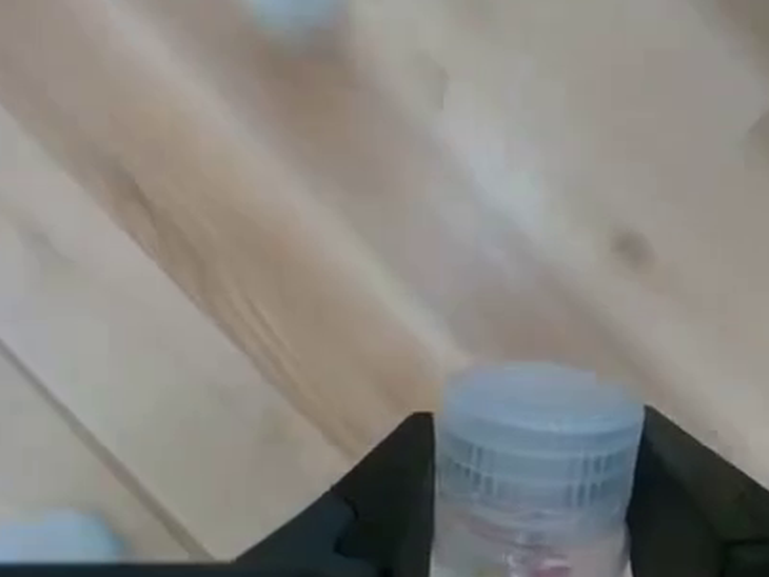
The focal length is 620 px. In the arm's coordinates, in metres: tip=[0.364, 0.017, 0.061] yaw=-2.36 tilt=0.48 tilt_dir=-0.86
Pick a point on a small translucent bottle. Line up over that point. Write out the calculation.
Small translucent bottle: at (533, 488)
Where the gripper would land: (508, 443)
Offset right in the picture ≈ 0.002 m
Offset up in the picture ≈ -0.006 m
Picture right, in the arm's axes = (cos(yaw), sin(yaw)) = (cos(-2.36), sin(-2.36)) = (-0.710, -0.704)
Picture up, in the arm's axes = (-sin(yaw), cos(yaw)) = (0.704, -0.710)
Move = offset right × picture right + offset up × picture up = 0.002 × (-0.710, -0.704) + (-0.006) × (0.704, -0.710) = (-0.006, 0.003) m
Goal = tip + move = (0.364, 0.017) + (-0.006, 0.003) = (0.358, 0.020) m
Length of the move = √((-0.006)² + 0.003²) = 0.007 m
Lined up already (within 0.02 m)? 0.007 < 0.02, so yes
